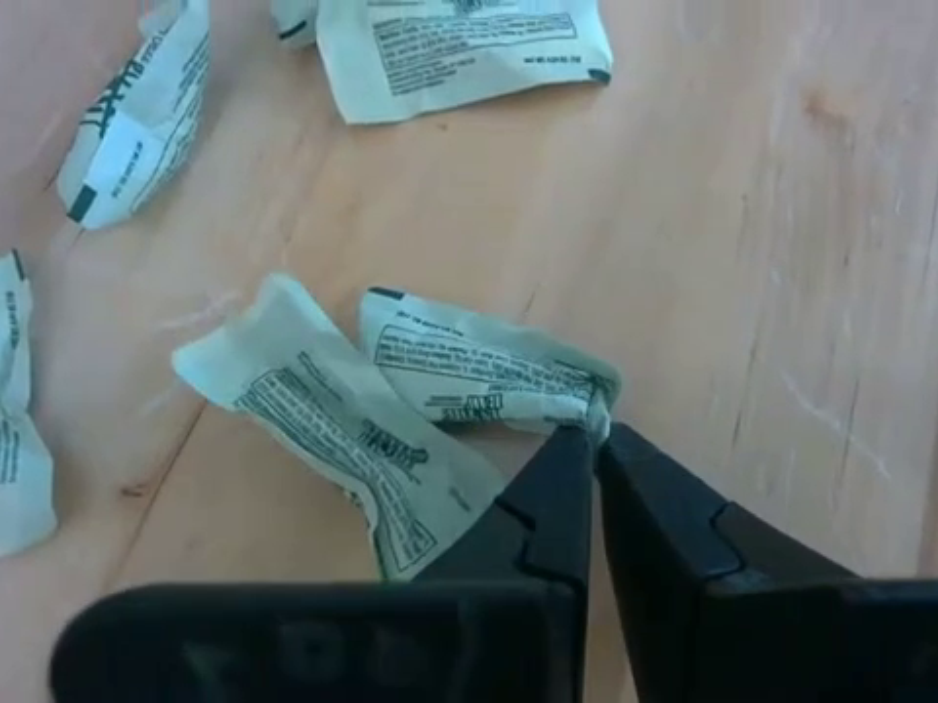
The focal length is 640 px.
The pale green packet at <479, 370> measures 2.0 cm across.
Measured along its longest side, the pale green packet at <479, 370> is about 4.6 cm.
